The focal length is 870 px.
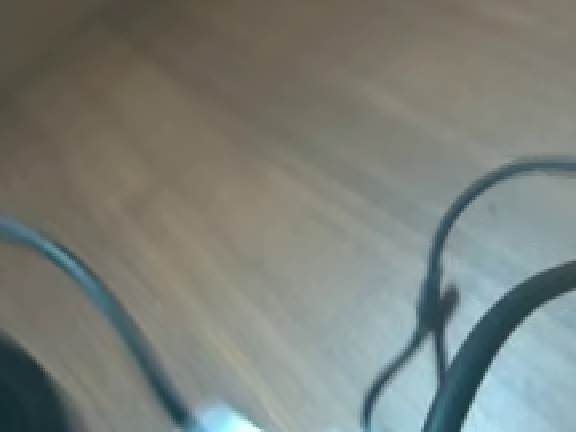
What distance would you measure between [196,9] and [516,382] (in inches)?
18.21

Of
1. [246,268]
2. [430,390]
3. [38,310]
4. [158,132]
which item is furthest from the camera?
[158,132]

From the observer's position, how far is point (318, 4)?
2.196 feet

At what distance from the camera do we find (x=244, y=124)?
0.614 meters

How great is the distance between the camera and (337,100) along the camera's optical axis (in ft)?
1.925

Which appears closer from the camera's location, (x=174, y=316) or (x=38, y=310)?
(x=174, y=316)

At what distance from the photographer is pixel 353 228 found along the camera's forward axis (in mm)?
504

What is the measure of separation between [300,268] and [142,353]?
0.344 feet

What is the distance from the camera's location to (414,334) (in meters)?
0.437

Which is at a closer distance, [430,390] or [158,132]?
[430,390]

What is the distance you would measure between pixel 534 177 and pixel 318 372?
0.522 feet

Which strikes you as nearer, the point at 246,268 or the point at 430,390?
the point at 430,390

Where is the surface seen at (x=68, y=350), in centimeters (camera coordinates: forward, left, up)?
(54.7, 13.2, -8.3)

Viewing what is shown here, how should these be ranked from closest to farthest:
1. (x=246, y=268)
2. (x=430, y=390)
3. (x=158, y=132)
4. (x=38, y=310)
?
1. (x=430, y=390)
2. (x=246, y=268)
3. (x=38, y=310)
4. (x=158, y=132)

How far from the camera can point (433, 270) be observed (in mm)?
458

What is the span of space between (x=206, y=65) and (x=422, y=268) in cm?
29.1

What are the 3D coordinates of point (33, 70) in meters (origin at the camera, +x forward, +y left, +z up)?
(0.798, 0.215, 0.123)

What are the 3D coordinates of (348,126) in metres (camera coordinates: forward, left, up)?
(0.565, -0.041, 0.057)

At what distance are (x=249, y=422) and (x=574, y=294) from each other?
175 millimetres

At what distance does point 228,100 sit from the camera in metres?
0.641

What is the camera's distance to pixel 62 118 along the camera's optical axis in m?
0.723

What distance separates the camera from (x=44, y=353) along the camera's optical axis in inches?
21.86

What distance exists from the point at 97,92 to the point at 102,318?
242mm
